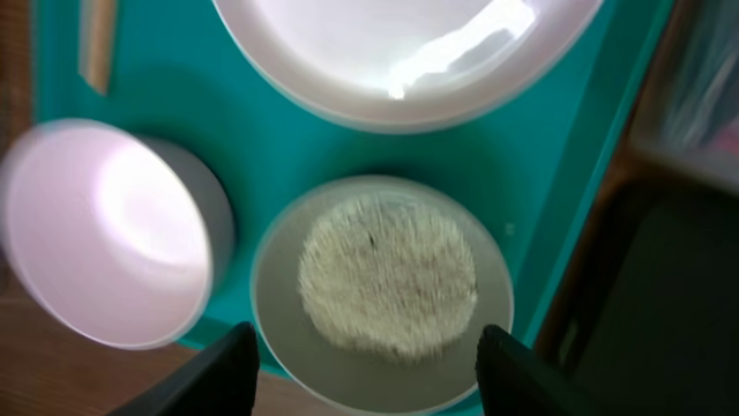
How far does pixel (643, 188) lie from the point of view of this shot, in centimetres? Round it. 19
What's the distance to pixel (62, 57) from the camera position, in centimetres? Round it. 22
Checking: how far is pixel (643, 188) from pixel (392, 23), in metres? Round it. 0.16
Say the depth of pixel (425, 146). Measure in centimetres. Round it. 21
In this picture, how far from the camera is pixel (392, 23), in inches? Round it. 8
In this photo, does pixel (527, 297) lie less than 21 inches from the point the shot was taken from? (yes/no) yes
